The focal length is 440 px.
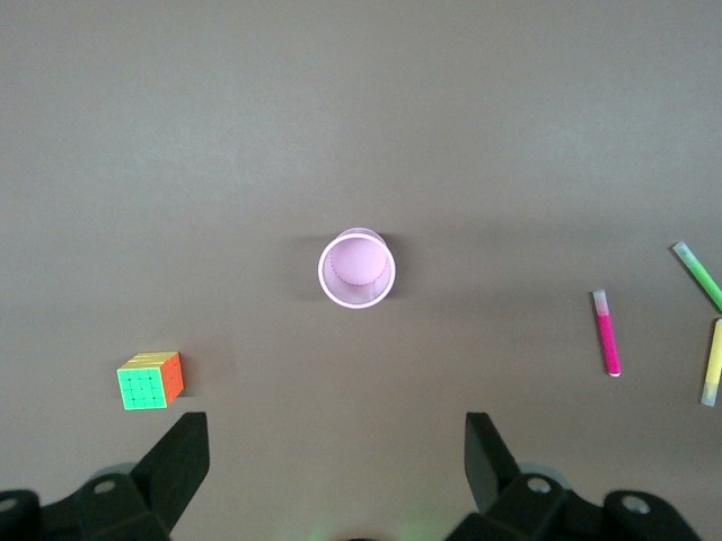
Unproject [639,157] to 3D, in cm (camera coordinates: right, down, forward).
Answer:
(36.6, -15.7, 57.7)

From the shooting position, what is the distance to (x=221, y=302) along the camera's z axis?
0.624 meters

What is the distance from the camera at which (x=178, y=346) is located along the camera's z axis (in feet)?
2.092

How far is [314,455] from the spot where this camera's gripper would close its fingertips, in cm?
55.2

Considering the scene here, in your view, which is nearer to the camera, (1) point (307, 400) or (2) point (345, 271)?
(2) point (345, 271)

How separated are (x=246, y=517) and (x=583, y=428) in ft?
1.779

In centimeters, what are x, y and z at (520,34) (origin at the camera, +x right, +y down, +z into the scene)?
(19.8, -30.6, 55.1)

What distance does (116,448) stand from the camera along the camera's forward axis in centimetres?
67.0

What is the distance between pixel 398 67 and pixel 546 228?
29.2 cm

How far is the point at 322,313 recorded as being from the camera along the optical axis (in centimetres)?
62.5

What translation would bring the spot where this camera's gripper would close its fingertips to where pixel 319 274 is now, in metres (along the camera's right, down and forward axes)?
(-0.042, -0.063, 0.355)

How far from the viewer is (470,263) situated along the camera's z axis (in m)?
0.608

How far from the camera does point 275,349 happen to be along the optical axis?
636 millimetres

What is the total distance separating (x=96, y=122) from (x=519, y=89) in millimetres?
561

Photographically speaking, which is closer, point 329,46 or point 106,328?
point 329,46

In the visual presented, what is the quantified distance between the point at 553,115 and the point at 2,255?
781mm

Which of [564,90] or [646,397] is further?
[646,397]

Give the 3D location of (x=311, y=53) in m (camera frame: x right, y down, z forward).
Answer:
(-0.068, -0.286, 0.559)

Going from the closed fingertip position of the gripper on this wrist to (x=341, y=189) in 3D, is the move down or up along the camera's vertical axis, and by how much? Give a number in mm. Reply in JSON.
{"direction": "up", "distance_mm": 178}

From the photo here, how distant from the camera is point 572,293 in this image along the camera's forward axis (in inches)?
24.19

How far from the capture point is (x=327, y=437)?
66.2 centimetres

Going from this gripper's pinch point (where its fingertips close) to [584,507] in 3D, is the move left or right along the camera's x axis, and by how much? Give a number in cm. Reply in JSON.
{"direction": "right", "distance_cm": 6.3}

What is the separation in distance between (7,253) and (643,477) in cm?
99.6

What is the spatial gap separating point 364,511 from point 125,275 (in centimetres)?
50.9

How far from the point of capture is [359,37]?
55.5 cm
